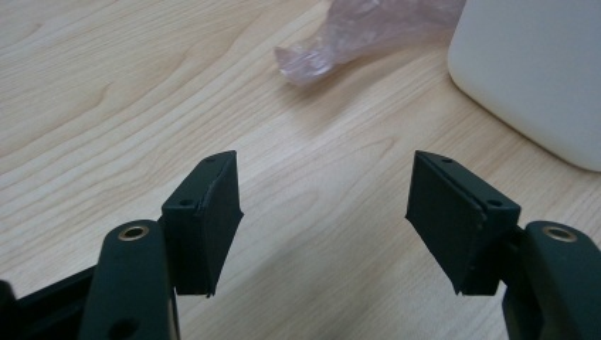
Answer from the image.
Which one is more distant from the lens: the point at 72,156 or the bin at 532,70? the point at 72,156
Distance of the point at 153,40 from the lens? approx. 20.1 cm
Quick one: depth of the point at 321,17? approx. 20.9 cm
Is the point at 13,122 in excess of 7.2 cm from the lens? yes
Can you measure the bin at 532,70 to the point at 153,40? approx. 21.2 cm
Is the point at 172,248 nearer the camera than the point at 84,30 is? yes
